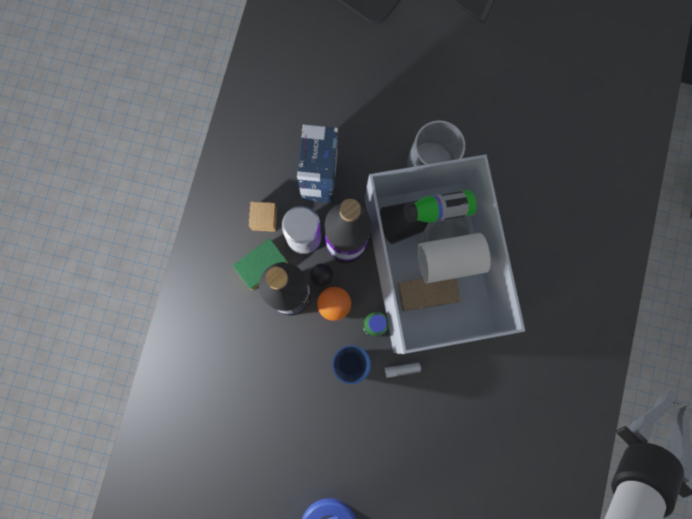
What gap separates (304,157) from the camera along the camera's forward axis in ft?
3.408

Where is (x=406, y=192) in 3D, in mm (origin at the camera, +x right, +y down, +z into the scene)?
(117, -129, 1193)

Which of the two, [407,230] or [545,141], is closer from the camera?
[407,230]

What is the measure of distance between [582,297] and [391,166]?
443 millimetres

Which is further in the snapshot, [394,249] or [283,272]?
[394,249]

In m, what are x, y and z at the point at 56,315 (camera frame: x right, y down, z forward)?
(-0.970, 0.187, 2.075)

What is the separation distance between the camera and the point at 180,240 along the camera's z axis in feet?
3.872

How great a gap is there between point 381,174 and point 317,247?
0.727 ft

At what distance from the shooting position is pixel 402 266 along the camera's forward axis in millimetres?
1179

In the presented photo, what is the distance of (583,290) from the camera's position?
46.56 inches

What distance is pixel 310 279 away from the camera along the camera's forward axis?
3.854 ft

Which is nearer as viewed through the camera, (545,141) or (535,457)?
(535,457)

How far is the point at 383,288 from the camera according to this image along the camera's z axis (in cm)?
113.3

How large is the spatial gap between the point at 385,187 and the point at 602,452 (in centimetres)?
63.1

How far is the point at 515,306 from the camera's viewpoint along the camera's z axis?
39.82 inches

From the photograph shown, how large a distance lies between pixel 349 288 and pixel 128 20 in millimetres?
1606

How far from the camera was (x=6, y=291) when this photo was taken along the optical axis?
6.835 ft
